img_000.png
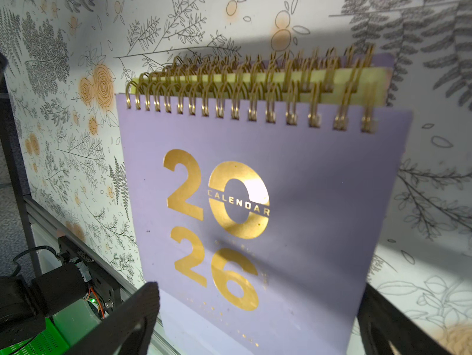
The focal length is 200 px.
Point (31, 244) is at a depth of 55.9 centimetres.
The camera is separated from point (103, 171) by 27.9 centimetres.
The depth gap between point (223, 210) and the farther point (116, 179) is 15.9 centimetres.
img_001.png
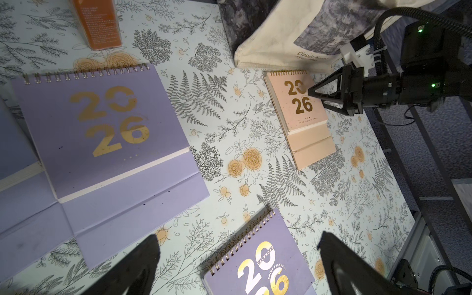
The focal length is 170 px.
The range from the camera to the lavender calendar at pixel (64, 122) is 19.3 centimetres.
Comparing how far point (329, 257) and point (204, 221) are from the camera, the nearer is point (329, 257).
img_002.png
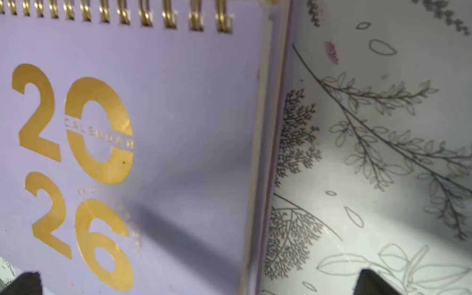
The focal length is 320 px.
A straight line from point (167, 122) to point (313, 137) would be 5.8 centimetres long.
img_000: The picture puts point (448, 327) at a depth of 9.8 centimetres.
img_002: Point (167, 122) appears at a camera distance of 10.7 centimetres.
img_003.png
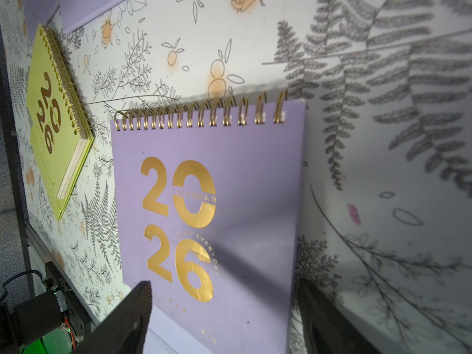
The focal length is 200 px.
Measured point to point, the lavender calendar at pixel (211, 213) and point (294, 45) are 8.4 centimetres apart.
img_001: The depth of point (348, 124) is 49.6 centimetres.
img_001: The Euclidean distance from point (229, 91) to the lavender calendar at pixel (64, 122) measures 24.3 centimetres.
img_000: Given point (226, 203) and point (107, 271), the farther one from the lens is point (107, 271).
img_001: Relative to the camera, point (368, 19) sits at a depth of 31.6 centimetres.
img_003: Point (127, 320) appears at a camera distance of 7.1 centimetres.
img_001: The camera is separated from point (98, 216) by 19.3 centimetres.
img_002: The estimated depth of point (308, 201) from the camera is 13.8 centimetres.
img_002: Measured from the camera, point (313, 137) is 13.0 centimetres away.
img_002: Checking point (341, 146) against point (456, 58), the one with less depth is point (456, 58).
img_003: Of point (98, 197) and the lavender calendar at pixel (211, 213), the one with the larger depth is point (98, 197).
